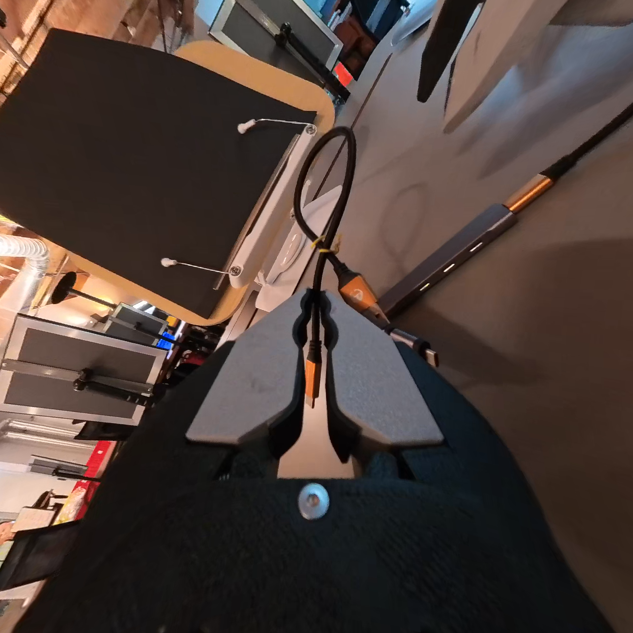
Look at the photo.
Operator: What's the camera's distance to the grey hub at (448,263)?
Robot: 166 millimeters
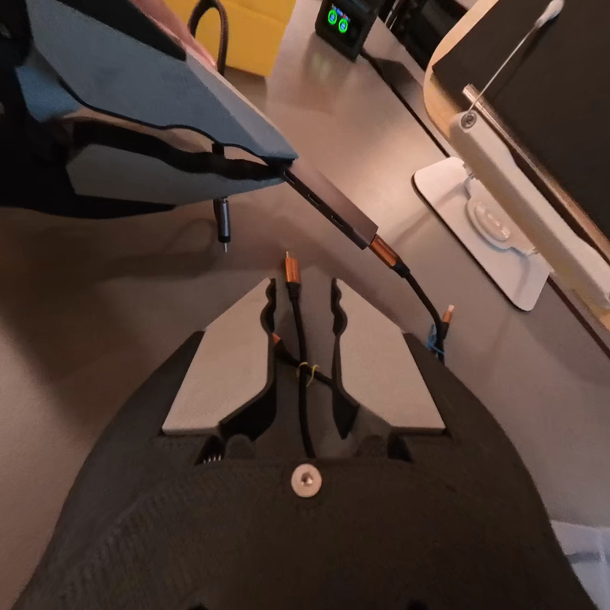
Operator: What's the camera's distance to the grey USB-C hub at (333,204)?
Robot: 146 millimeters
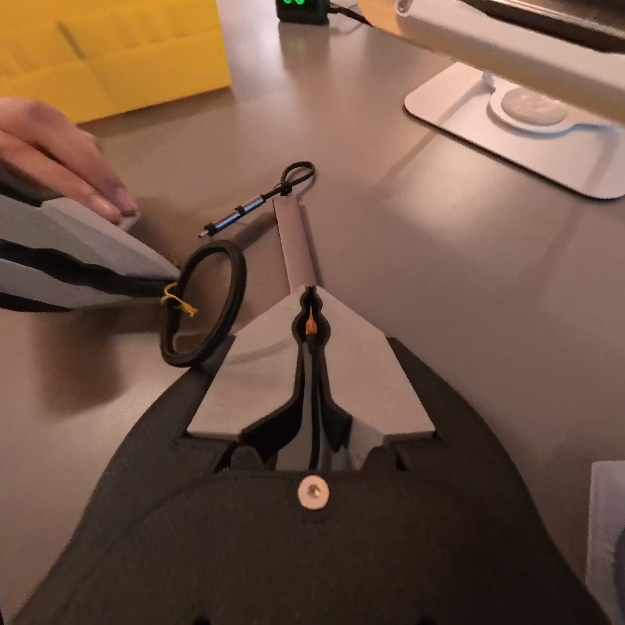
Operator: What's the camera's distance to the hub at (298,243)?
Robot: 205 millimeters
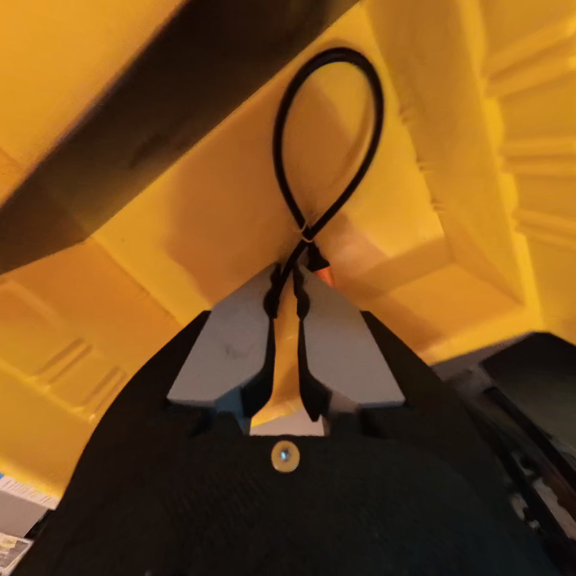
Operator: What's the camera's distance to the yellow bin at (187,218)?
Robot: 143 millimeters
